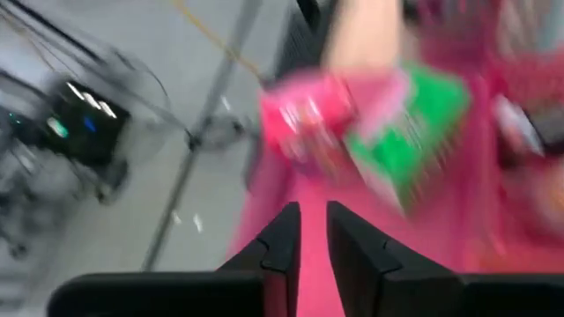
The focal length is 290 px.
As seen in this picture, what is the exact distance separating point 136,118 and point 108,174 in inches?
17.44

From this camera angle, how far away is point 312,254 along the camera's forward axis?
29.1cm

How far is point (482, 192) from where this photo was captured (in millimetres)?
197

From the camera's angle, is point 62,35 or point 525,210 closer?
point 525,210

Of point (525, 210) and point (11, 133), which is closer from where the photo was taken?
point (525, 210)

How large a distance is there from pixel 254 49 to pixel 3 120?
1.614 meters

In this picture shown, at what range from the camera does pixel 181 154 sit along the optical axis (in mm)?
1705

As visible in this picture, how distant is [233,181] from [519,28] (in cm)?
133.8

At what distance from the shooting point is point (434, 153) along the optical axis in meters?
0.211

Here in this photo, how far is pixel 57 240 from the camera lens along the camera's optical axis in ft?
6.380

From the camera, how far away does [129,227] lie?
1.673 metres

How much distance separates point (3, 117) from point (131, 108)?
0.717 m

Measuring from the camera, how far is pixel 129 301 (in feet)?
0.119

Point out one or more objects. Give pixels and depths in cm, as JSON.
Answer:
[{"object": "red packet", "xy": [307, 123], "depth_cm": 20.5}, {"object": "green box", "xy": [405, 132], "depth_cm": 18.9}]

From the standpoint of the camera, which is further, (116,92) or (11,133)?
(116,92)

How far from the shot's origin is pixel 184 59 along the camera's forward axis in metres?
2.073

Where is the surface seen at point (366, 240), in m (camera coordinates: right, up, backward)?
(0.021, -0.020, -0.073)

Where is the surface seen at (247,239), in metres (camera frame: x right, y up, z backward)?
(-0.036, -0.076, -0.276)
